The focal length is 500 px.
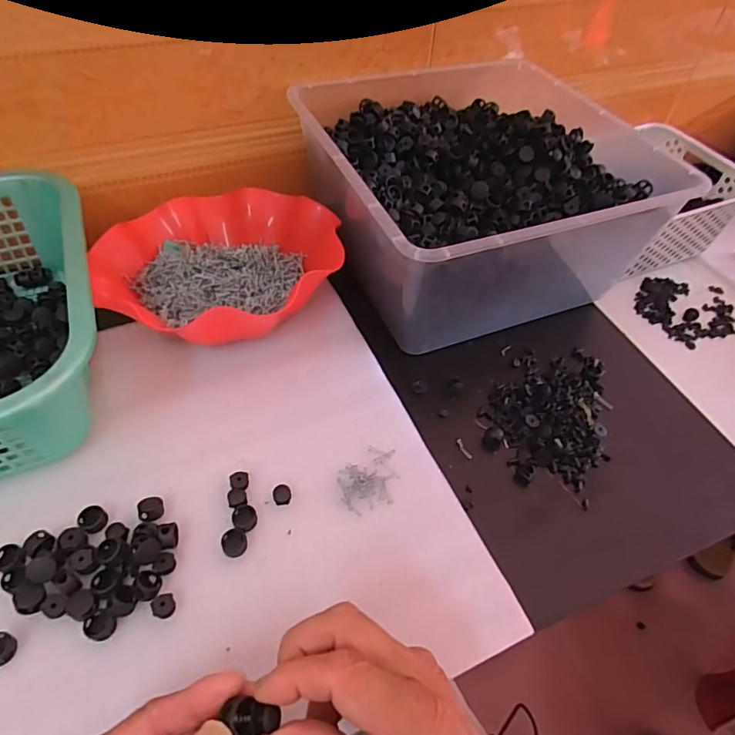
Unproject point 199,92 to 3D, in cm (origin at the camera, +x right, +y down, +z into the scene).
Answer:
(-16.5, -27.1, 49.4)

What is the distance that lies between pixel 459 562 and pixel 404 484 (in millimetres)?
67

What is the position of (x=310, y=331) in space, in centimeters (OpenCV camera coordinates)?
(-5.4, -3.4, 47.6)

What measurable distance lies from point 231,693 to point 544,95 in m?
0.639

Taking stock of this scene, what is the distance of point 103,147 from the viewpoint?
0.496m

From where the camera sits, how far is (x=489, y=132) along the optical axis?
563mm

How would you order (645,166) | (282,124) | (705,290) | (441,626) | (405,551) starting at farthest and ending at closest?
(705,290)
(282,124)
(645,166)
(405,551)
(441,626)

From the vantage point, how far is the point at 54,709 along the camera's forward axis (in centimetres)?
28.8

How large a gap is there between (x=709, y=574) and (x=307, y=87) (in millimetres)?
1360

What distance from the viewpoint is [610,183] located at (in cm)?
50.9

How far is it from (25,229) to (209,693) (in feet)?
1.537

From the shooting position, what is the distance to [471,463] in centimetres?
40.9

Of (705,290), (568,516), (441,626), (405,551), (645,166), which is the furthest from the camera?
(705,290)

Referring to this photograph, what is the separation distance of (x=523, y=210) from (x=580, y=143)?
134 mm

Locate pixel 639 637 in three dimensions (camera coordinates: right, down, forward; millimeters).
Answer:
(578, 573, 1067)

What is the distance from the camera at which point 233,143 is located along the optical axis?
0.554 metres

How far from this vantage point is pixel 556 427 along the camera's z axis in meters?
0.427

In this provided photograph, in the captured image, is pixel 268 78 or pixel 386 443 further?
pixel 268 78

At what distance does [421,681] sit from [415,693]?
1.2 cm

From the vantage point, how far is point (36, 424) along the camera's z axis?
32.6 centimetres

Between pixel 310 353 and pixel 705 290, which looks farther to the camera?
pixel 705 290

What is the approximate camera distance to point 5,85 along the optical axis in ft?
1.404

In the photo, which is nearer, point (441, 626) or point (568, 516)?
point (441, 626)
